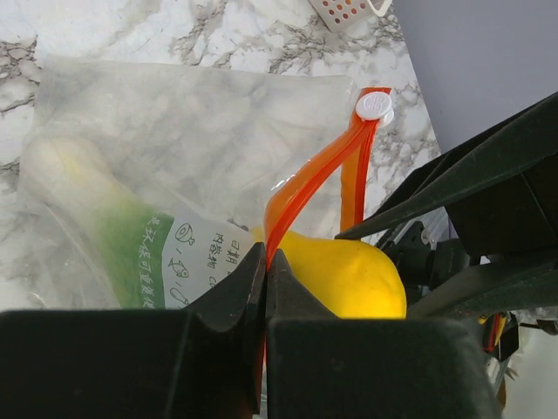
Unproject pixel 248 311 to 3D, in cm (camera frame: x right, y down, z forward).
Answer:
(-0.8, 2.3, 7.9)

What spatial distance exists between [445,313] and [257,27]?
1.364ft

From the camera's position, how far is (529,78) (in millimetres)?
590

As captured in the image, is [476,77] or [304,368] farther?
[476,77]

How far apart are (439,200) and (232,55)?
0.348 m

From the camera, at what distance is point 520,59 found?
584 millimetres

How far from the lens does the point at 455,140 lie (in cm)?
73.2

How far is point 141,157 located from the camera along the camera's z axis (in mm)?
341

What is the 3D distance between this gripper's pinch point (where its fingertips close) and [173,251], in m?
0.089

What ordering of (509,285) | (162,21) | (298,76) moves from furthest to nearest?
(298,76) > (162,21) > (509,285)

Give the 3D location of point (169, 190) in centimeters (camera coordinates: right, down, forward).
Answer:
(-11.7, -2.4, 35.8)

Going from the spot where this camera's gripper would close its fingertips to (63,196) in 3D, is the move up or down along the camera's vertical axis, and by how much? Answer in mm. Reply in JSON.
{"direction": "up", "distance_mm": 33}

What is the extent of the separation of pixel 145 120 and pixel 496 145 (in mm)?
313

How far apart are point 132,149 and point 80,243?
0.336 feet

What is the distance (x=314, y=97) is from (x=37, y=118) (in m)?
0.341

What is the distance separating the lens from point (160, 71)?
35.6cm

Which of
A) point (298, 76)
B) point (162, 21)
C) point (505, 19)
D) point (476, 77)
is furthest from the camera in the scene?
point (476, 77)

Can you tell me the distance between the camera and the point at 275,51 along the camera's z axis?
1.489 ft

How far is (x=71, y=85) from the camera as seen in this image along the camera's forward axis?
305mm

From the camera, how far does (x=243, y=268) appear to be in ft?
0.369

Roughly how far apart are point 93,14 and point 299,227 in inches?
12.85

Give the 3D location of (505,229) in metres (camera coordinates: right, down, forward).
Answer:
(0.102, 0.007, 0.154)

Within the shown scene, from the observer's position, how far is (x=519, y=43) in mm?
572

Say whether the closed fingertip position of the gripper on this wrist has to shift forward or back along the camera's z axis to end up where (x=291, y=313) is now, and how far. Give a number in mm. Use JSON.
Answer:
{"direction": "back", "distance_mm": 72}

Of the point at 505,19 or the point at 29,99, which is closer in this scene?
the point at 29,99

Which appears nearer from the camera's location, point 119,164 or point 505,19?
point 119,164

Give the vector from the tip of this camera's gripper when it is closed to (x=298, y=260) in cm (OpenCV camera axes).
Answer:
(1.4, 0.2, 0.4)
